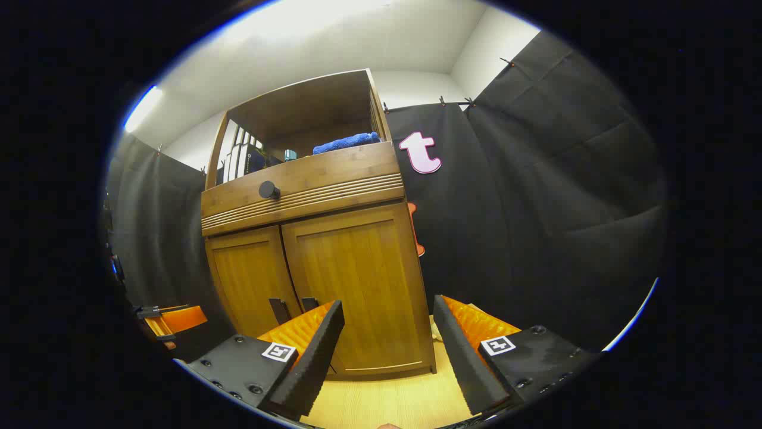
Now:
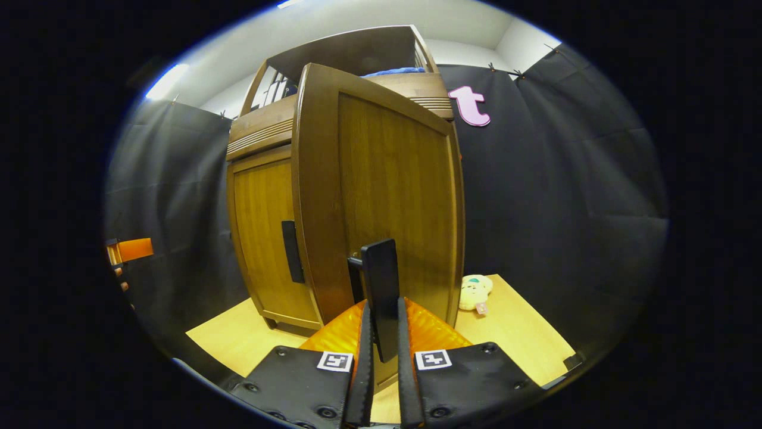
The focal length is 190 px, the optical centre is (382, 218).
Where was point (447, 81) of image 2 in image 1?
[398, 127]
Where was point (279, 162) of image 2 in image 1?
[255, 245]
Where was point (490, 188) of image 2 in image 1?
[447, 230]
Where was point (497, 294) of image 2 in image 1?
hidden
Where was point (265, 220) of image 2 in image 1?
[251, 294]
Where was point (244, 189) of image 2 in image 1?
[226, 266]
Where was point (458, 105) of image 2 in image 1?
[409, 156]
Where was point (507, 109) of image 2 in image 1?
[457, 147]
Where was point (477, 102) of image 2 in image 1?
[427, 147]
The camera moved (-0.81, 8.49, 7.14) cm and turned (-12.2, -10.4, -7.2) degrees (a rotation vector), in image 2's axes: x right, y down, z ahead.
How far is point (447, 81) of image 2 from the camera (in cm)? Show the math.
Match in image 1: (398, 127)
Lens distortion: too large to triangulate
Depth ≈ 73.7 cm
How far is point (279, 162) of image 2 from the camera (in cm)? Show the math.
Match in image 1: (255, 245)
Lens distortion: too large to triangulate
Depth ≈ 34.2 cm
